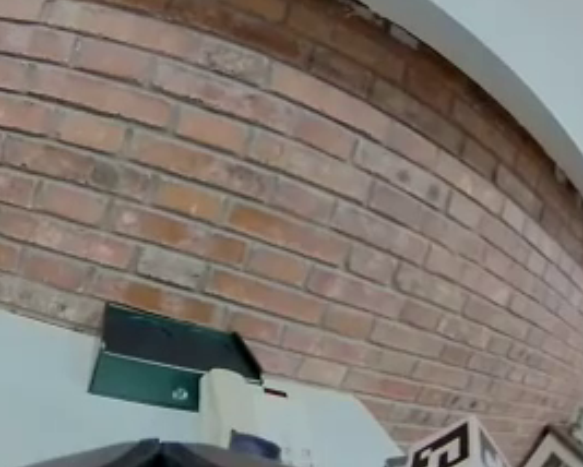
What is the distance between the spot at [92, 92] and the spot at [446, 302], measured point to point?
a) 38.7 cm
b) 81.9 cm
b) 81.9 cm

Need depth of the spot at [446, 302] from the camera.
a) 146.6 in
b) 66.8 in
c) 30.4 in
c) 30.4 in

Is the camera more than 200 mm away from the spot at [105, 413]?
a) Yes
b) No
a) Yes

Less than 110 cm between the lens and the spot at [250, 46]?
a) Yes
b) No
a) Yes

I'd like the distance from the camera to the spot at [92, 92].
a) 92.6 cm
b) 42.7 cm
b) 42.7 cm

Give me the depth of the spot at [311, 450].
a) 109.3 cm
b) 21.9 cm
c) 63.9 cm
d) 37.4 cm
d) 37.4 cm

